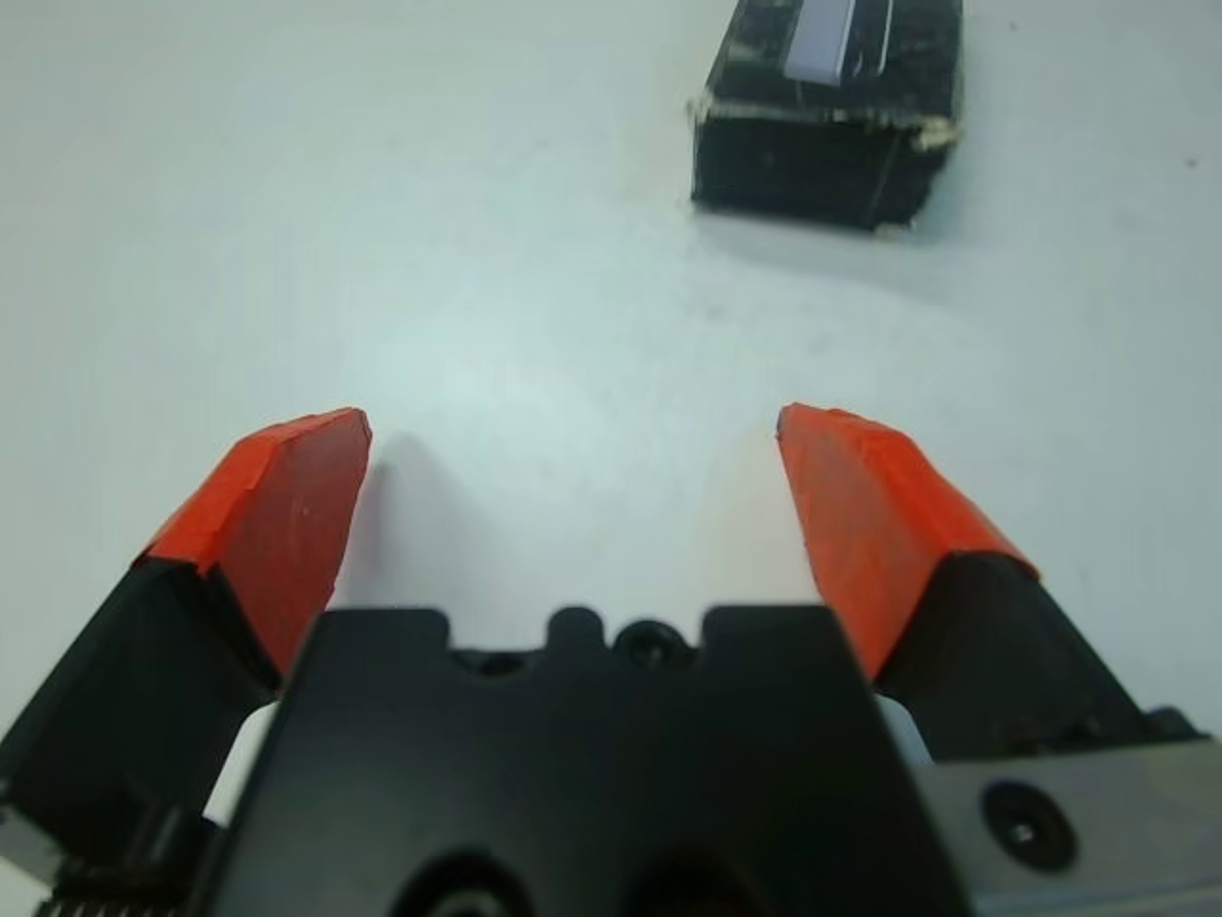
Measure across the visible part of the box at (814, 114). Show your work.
True size ~ 6.2 cm
Endpoints: (694, 114), (959, 114)
Size in the image = 959 - 694 = 265 px
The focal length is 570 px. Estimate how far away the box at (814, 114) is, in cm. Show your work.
Distance from the camera = focal length * true size / size in the image = 570 * 6.2 / 265 = 13.3 cm
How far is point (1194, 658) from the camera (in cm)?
11.3
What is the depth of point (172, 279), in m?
0.18
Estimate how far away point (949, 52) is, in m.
0.14
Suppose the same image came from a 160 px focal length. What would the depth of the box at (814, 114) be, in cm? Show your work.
Distance from the camera = focal length * true size / size in the image = 160 * 6.2 / 265 = 3.7 cm
